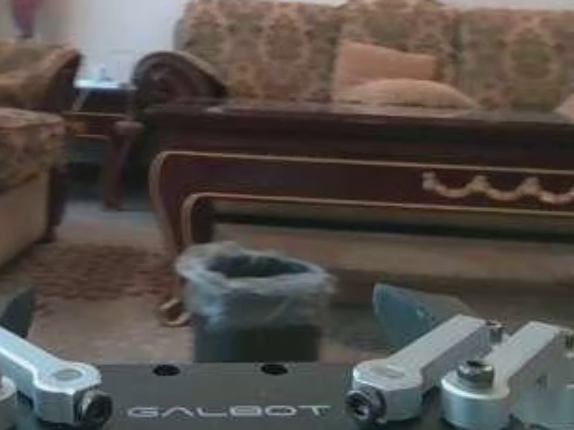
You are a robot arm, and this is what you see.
Camera distance of the spot at pixel x=352, y=225? No need to be exact.
Answer: about 9 ft
Need the farther of the trash bin at x=253, y=303 and the spot at pixel x=367, y=10 from the camera.
Answer: the spot at pixel x=367, y=10
At what distance from the camera does the table at x=462, y=176 appear? No need to be exact.
Answer: about 6 ft
Camera-to-spot at pixel x=457, y=71 range? No need to be exact.
Answer: about 11 ft
Give the range difference of the spot at pixel x=543, y=8 relative to the spot at pixel x=141, y=128. No need to be exact.
Answer: about 3 ft
What's the spatial distance between the spot at pixel x=367, y=10 and the table at x=462, y=176? No need to be exact.
Answer: about 7 ft
Which is farther from the spot the photo was taken from, the spot at pixel x=287, y=245 or the spot at pixel x=502, y=294?
Answer: the spot at pixel x=287, y=245
